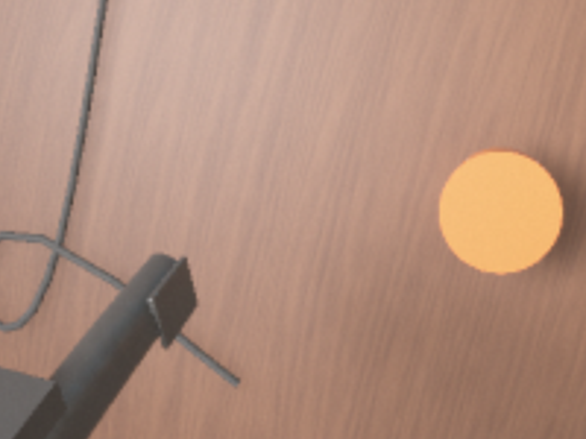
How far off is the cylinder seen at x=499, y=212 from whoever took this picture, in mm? 191 millimetres
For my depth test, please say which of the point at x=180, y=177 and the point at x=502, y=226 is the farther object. The point at x=180, y=177
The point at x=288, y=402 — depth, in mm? 244 millimetres
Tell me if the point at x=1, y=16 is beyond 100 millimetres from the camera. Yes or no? Yes
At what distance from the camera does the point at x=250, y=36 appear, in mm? 231 millimetres
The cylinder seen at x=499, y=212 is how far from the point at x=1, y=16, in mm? 188 millimetres
